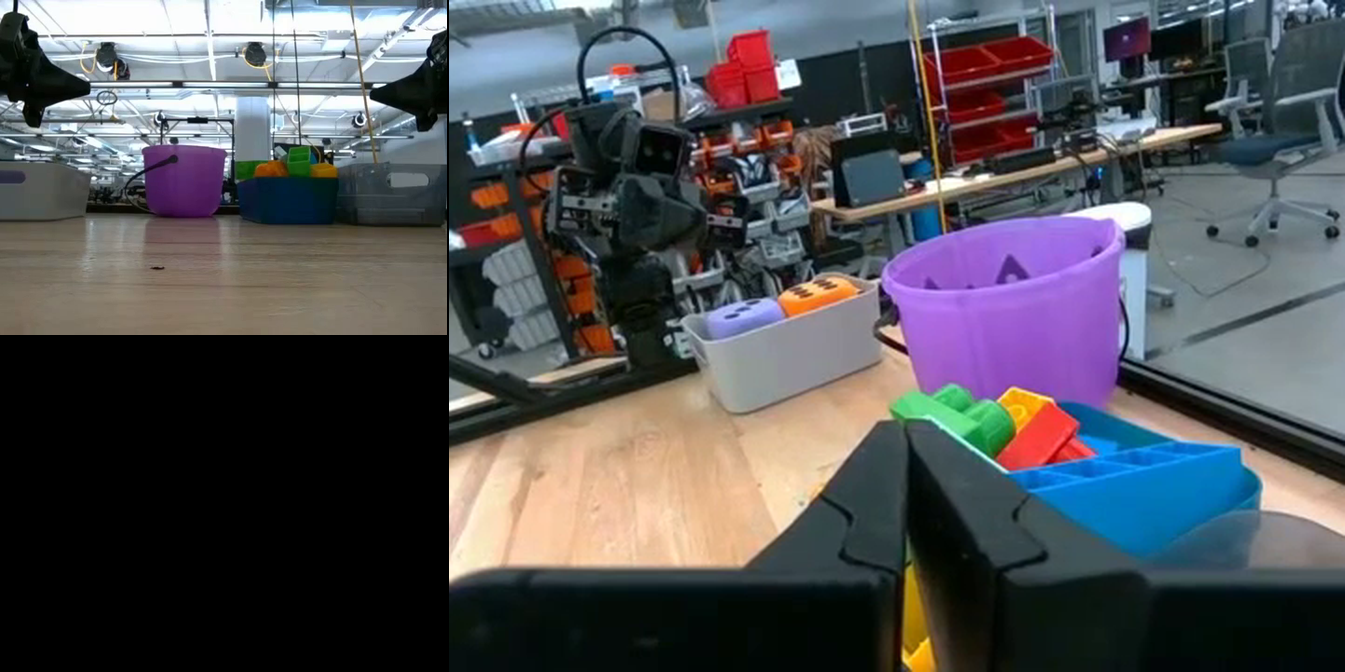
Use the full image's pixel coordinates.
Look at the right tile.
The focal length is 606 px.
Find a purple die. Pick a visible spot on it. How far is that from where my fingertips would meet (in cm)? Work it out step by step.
Where the fingertips would meet: at (898, 444), depth ≈ 10.9 cm
Purple die: at (740, 317), depth ≈ 61.7 cm
Ahead = object depth - fingertip depth = 61.7 - 10.9 = 50.8 cm
Right of the fingertips ≈ -11.1 cm
Down from the fingertips ≈ -4.2 cm
Total distance = √(ahead² + right² + down²) = √(50.8² + (-11.1)² + (-4.2)²) = 52.2 cm
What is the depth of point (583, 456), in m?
0.58
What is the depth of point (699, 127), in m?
2.27
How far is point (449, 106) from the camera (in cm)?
464.7
